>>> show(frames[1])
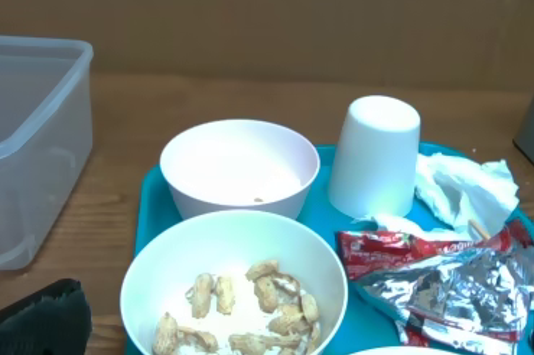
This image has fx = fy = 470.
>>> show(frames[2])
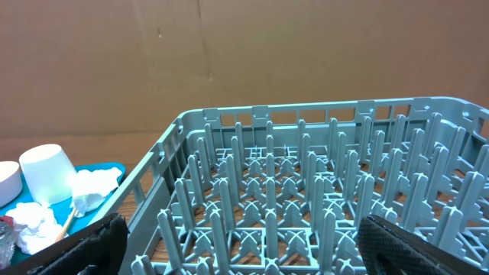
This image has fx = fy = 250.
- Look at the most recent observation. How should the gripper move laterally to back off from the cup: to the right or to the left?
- Right
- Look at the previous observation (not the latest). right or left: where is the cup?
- Right
